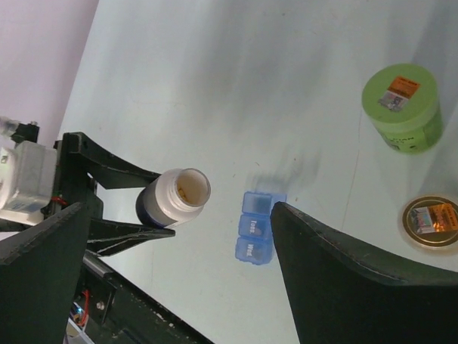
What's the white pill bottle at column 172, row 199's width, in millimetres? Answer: Approximately 47 millimetres.
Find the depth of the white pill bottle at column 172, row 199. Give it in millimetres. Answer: Approximately 281 millimetres.
